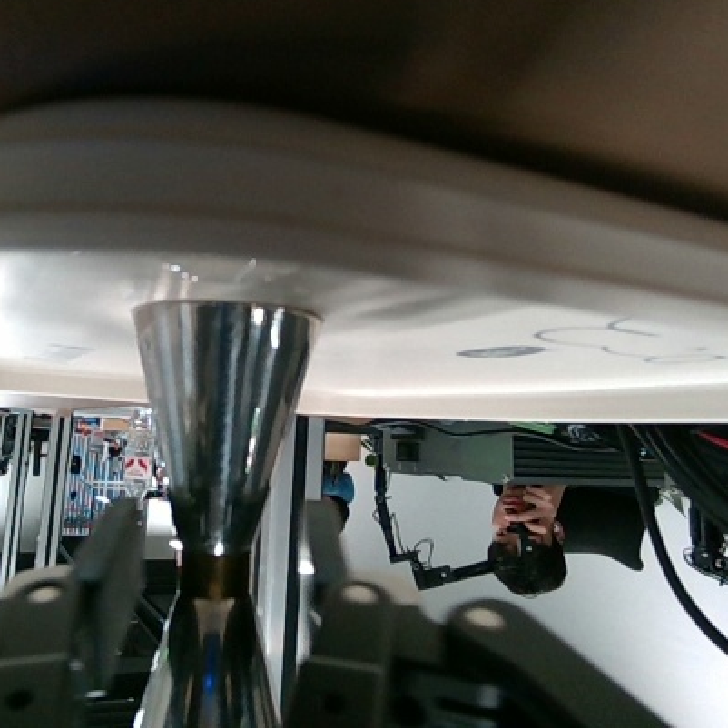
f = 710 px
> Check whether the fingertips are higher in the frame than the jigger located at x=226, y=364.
No
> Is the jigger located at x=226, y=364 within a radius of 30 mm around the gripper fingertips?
No
